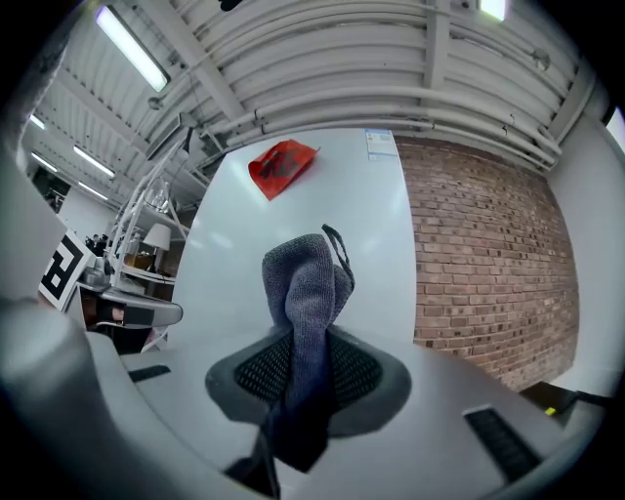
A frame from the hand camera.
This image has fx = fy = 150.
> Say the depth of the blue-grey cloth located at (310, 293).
Approximately 9.9 cm.
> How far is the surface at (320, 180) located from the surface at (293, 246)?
Straight line: 21.5 cm.
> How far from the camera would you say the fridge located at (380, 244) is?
Estimated at 21.2 cm.
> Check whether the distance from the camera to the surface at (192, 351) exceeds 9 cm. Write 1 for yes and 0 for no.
1
